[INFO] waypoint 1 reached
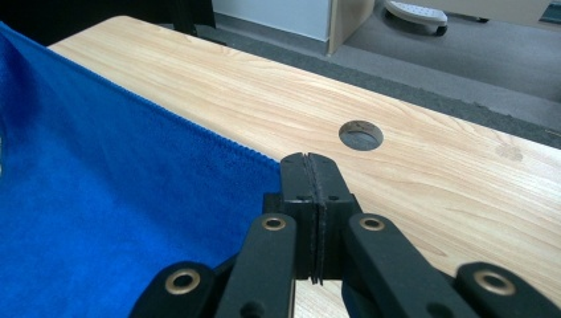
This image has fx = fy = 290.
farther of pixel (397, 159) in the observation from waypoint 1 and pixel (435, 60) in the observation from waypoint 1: pixel (435, 60) in the observation from waypoint 1
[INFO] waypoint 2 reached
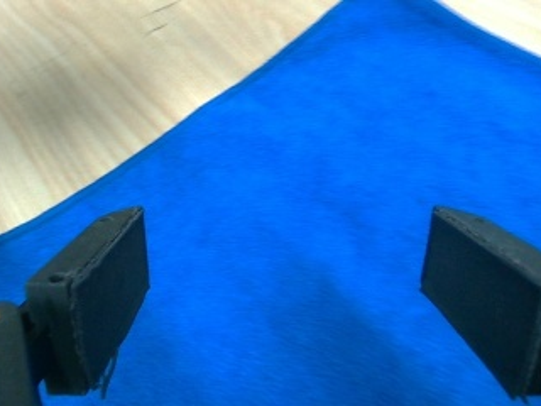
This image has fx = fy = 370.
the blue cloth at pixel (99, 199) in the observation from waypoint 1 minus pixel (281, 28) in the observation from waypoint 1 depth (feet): -4.5
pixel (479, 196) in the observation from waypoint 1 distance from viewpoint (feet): 0.9
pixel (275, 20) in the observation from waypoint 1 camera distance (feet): 5.3
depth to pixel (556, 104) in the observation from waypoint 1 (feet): 4.0
